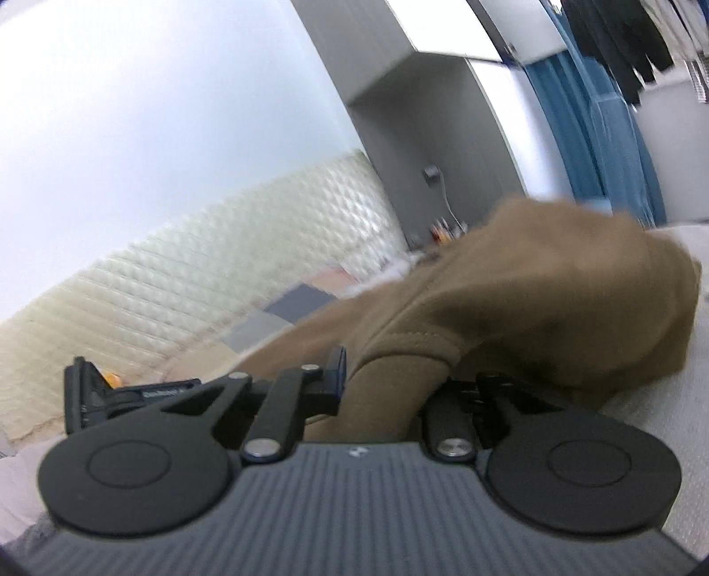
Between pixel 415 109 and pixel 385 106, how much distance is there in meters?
0.161

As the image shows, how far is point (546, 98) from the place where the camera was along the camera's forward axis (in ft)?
5.602

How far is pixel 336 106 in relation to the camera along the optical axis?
1.517 metres

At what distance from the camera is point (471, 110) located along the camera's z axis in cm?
138.2

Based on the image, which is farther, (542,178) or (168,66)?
(542,178)

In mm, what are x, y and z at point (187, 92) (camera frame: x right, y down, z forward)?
(-725, -779, 1079)

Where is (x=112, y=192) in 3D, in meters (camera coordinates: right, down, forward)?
(-0.872, -0.306, 0.890)

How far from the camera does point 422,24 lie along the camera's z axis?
1124 millimetres

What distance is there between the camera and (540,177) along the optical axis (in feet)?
4.928

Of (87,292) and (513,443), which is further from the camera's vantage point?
(87,292)

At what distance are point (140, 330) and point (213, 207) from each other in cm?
47.5

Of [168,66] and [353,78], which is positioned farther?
[353,78]

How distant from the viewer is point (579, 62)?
136.5cm

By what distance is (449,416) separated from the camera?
6.9cm

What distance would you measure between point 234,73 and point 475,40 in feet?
4.140

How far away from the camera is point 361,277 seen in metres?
1.311

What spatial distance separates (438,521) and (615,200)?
1.566 m

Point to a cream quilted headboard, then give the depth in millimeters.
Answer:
(212, 283), 990 millimeters
